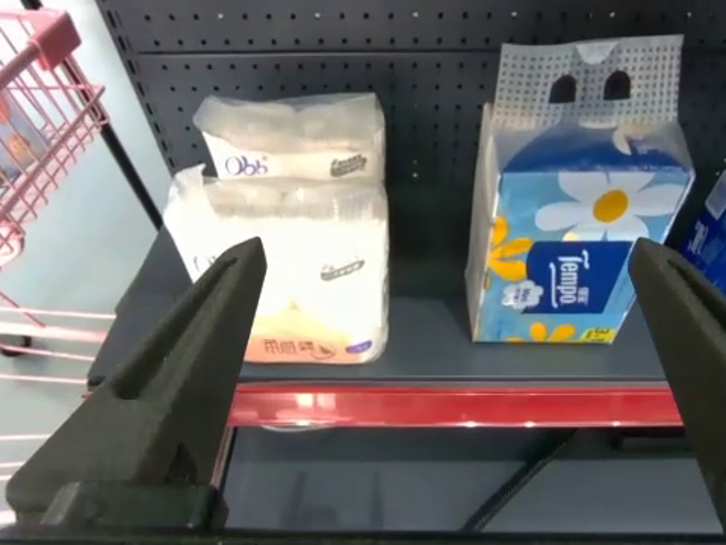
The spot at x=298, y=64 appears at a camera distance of 543 mm.
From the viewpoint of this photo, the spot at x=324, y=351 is 452 mm away.
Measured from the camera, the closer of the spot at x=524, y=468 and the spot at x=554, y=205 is the spot at x=554, y=205.
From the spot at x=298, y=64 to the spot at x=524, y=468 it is 650 mm.
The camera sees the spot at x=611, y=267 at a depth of 383 mm.
